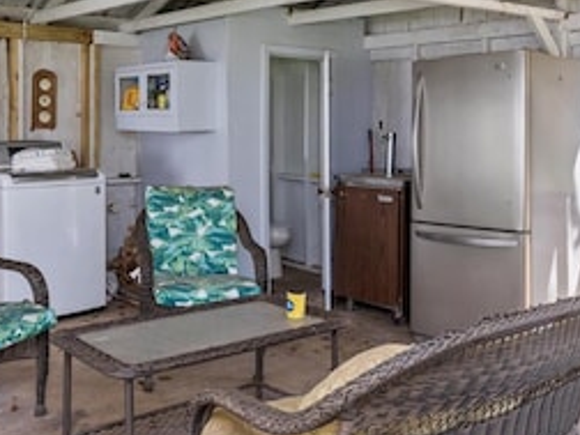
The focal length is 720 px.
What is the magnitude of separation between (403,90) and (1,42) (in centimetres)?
331

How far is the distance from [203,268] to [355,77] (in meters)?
2.59

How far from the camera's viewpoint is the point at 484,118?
4.34 meters

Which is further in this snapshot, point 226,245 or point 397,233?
point 397,233

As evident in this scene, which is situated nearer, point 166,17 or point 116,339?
point 116,339

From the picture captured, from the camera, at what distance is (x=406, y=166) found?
236 inches

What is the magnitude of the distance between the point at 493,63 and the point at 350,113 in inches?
76.5

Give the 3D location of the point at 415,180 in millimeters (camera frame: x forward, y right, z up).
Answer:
(4721, 815, 257)

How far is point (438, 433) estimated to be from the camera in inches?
73.1

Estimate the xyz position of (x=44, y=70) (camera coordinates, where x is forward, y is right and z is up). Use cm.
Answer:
(574, -203, 123)

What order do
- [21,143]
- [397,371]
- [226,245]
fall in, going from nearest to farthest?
[397,371] → [226,245] → [21,143]

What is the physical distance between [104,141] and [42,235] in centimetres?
153

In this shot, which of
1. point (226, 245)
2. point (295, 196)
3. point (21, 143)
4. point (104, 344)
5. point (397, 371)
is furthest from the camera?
point (295, 196)

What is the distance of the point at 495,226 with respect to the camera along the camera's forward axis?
14.3 ft

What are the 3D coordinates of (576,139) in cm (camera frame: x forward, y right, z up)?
(467, 184, 52)

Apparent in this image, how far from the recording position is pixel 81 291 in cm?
509

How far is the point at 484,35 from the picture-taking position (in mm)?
5297

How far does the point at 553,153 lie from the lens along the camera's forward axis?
446 centimetres

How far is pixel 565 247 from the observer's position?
457 cm

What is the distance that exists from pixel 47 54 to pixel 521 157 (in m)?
3.83

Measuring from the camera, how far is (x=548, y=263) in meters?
4.45

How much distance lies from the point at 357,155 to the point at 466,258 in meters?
1.90
